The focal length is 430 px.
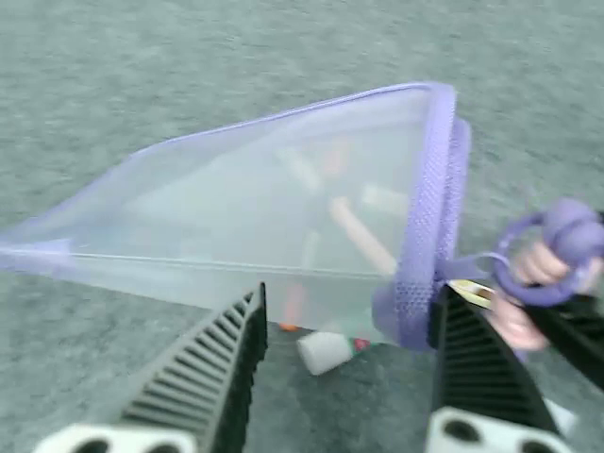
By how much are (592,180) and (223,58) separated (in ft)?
1.024

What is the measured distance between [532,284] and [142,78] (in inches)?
12.66

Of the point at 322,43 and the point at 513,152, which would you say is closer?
the point at 513,152

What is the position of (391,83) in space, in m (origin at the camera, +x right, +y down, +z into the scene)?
(0.079, -0.124, 0.369)

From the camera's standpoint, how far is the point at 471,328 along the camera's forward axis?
10.1cm

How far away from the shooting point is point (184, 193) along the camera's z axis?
27.7cm

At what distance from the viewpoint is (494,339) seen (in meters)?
0.097

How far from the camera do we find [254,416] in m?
0.216

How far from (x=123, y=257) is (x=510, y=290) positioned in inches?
8.41

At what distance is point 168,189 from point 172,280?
0.069 meters

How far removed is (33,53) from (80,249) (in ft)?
0.636

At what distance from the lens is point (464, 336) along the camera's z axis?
0.100 m

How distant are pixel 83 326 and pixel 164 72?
8.35 inches

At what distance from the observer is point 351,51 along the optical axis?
0.387 m

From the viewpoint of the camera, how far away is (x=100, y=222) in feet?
0.873

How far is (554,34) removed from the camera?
43.9 cm

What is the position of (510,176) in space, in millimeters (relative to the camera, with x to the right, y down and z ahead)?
(159, -38, 325)

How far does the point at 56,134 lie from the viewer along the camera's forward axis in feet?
0.981

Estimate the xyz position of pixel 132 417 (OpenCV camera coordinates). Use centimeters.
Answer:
(-3.0, 3.4, 7.6)

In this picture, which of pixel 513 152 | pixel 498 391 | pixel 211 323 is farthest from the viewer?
pixel 513 152

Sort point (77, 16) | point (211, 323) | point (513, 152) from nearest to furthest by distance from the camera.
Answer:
point (211, 323) < point (513, 152) < point (77, 16)

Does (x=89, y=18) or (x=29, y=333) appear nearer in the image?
(x=29, y=333)
